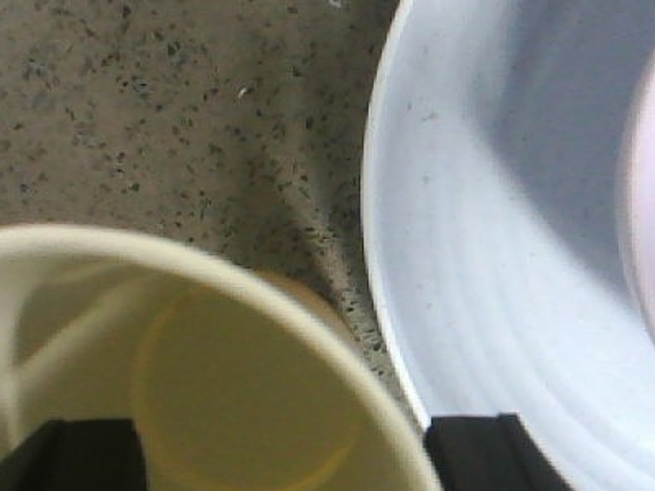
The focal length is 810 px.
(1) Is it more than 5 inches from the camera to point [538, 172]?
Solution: yes
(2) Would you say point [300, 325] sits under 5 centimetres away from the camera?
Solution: no
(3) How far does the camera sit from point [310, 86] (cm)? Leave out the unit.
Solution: 22.1
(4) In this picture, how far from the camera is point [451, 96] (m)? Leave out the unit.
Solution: 0.208
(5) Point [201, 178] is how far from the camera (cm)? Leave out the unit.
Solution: 22.4
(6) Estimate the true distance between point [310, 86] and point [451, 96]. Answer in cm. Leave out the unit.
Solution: 3.8
